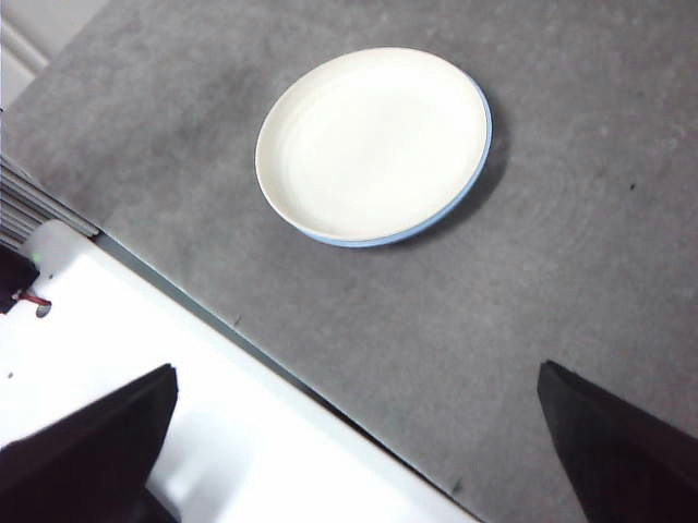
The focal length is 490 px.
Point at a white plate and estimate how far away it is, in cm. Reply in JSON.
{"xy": [374, 144], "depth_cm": 44.8}
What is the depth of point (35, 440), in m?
0.085
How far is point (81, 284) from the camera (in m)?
0.494
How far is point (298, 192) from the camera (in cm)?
44.3
